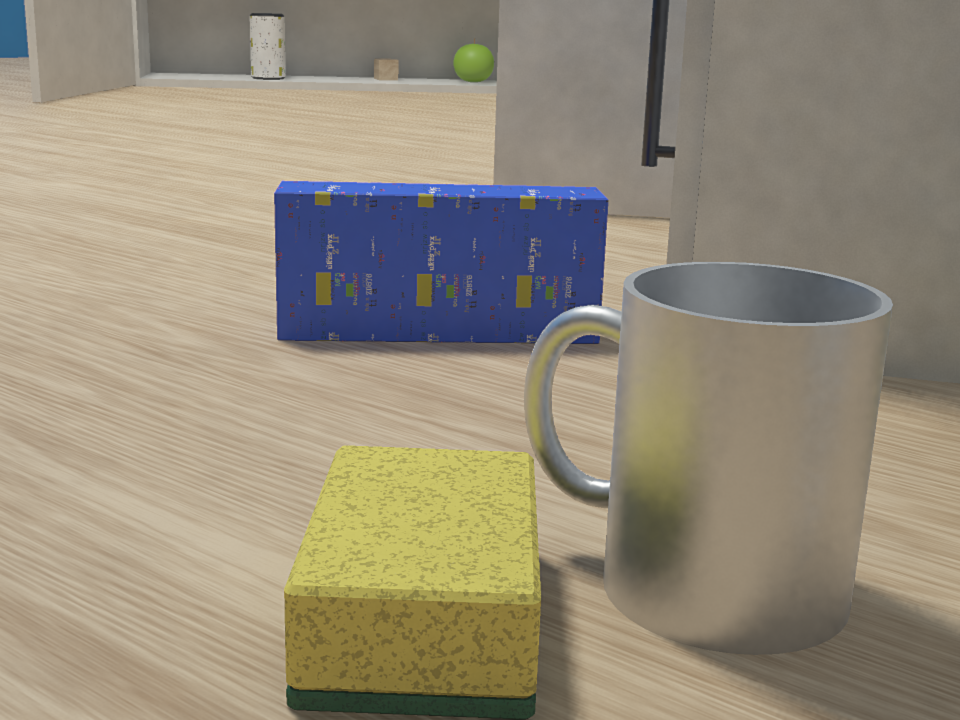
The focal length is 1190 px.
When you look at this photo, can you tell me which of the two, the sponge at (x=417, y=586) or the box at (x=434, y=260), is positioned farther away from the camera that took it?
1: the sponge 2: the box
2
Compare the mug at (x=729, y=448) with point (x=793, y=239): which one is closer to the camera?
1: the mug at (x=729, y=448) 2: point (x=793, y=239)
1
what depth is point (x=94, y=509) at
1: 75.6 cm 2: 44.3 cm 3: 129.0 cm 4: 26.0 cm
2
